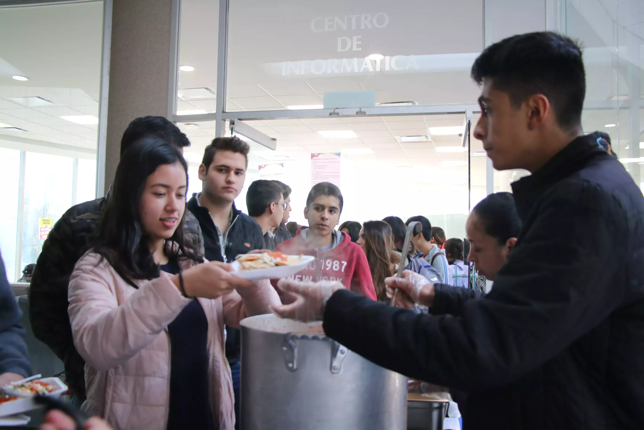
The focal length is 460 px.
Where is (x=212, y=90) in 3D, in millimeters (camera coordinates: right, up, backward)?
(-1093, 1234, -4570)

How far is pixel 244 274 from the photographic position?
1.16 metres

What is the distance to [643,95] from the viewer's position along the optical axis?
84.2 inches

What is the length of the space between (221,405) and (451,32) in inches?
143

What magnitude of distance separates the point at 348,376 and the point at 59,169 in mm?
4460

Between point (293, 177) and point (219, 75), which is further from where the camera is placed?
point (293, 177)

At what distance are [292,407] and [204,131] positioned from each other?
222 inches

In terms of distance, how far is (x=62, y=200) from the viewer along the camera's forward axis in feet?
14.9

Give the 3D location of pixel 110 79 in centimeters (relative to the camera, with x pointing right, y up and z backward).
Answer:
(-194, 124, -420)

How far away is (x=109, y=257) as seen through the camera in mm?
1379

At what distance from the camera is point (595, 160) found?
93cm

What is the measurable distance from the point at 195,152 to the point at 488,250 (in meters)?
9.79

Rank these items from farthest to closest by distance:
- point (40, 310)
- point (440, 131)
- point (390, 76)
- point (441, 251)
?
point (440, 131) > point (441, 251) > point (390, 76) > point (40, 310)

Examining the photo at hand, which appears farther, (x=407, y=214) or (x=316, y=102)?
(x=407, y=214)

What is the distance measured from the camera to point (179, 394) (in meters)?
1.37

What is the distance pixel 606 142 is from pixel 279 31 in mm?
3741

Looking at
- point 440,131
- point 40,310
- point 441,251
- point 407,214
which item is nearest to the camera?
point 40,310

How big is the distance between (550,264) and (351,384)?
58cm

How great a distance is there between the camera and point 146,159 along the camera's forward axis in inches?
56.8

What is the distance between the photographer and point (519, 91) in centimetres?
100

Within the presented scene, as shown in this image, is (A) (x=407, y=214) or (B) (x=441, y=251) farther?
(A) (x=407, y=214)

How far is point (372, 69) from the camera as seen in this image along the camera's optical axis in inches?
162

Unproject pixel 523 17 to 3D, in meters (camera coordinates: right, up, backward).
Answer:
(1.69, 1.66, -3.86)
